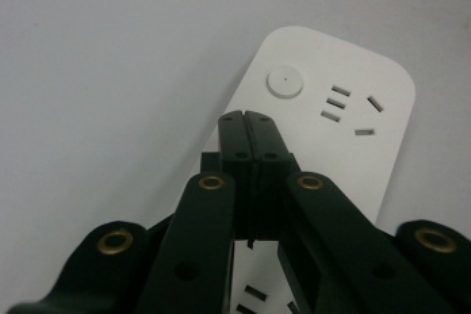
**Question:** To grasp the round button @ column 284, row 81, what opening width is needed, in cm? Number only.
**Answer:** 1.5

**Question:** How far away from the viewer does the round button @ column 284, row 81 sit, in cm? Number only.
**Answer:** 12.3

